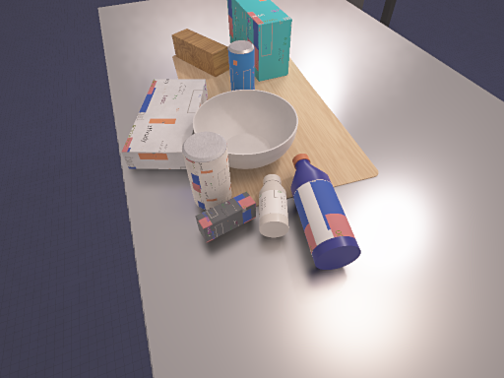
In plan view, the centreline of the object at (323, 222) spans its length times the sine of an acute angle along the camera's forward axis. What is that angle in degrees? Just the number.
81
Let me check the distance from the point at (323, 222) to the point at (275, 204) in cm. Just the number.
8
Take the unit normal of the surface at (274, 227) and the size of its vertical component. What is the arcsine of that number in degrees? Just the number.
0
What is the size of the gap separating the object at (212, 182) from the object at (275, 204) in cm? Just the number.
5
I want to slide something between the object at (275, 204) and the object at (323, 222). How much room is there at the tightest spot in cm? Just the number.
1
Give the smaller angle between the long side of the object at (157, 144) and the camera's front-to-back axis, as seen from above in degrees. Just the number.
3
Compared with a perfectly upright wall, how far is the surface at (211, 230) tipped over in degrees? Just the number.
1
